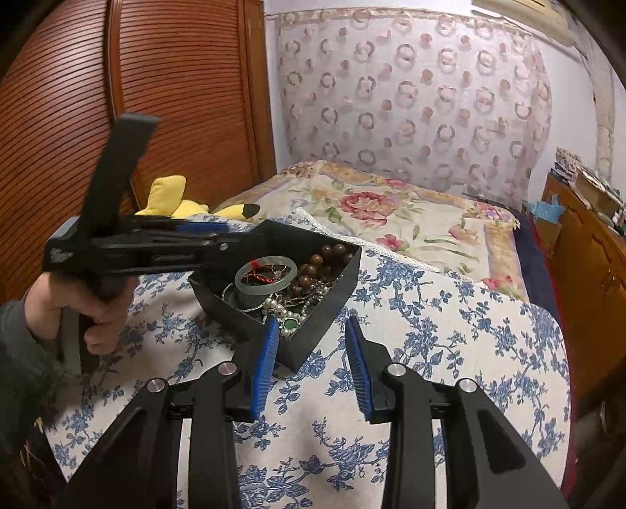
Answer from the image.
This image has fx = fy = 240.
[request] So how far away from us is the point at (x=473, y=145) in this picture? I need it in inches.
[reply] approximately 53.9 in
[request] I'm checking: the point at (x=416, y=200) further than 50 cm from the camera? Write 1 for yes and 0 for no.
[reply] 1
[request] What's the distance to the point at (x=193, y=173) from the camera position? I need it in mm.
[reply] approximately 906 mm
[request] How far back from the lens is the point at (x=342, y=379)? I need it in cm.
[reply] approximately 19.0 cm
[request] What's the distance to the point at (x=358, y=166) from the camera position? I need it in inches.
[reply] approximately 76.9 in
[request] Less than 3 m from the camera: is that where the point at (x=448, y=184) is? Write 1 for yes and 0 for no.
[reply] 1
